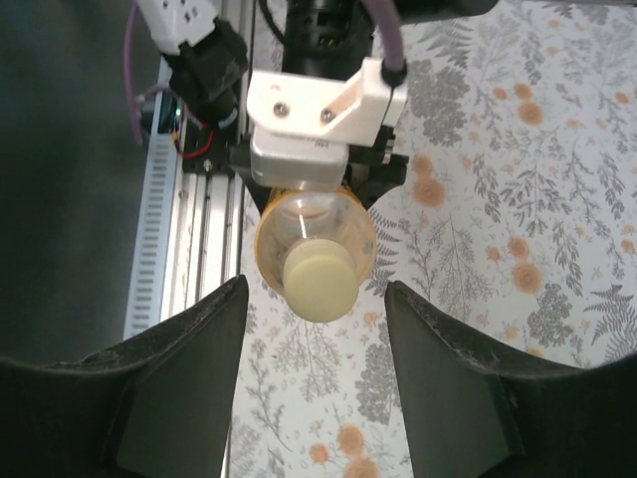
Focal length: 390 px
(1) Provide the 3D position vector of the bottle in the camera's frame, axes x right, y down, z forward, in inches.
Solution: (-0.1, 0.1, 6.2)
